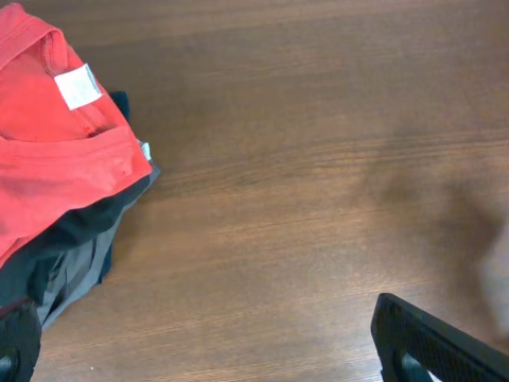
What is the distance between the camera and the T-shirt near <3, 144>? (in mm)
Roughly 299 millimetres
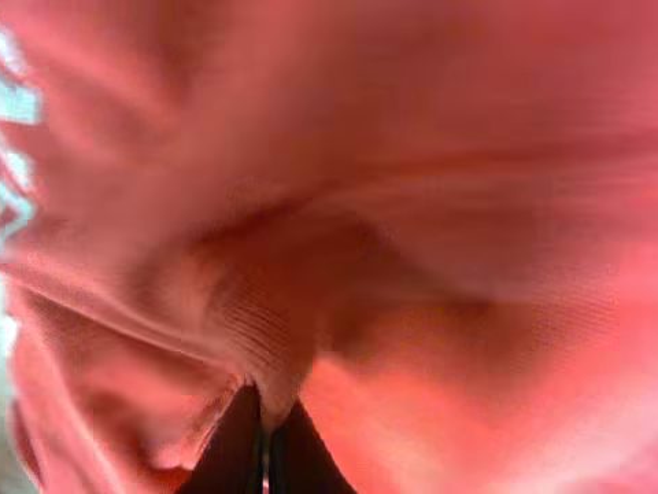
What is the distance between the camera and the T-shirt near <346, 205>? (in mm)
Roughly 121 millimetres
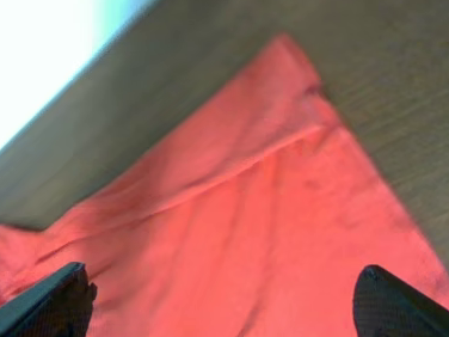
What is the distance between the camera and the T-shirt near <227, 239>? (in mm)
Roughly 396 millimetres
